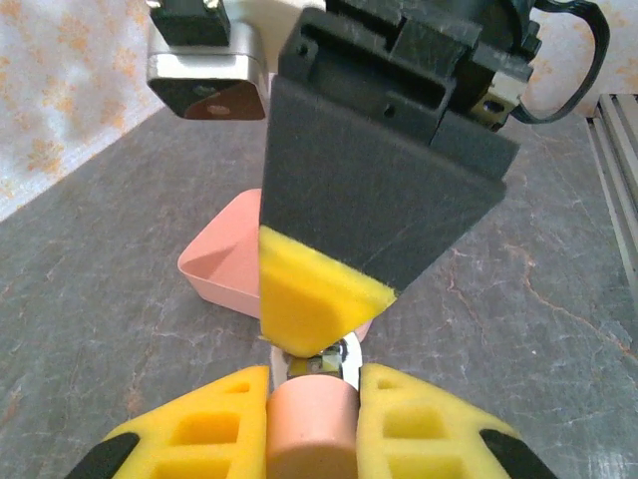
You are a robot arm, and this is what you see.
the point at (315, 434) distance from viewpoint: 6.3 cm.
the point at (532, 424) camera depth: 25.6 cm.
distance between the point at (315, 434) and the point at (532, 424): 25.7 cm.
closer: the point at (277, 145) or the point at (65, 53): The point at (277, 145).
closer one (the point at (422, 382), the point at (557, 402)): The point at (422, 382).
estimated depth of the point at (164, 204): 50.0 cm.
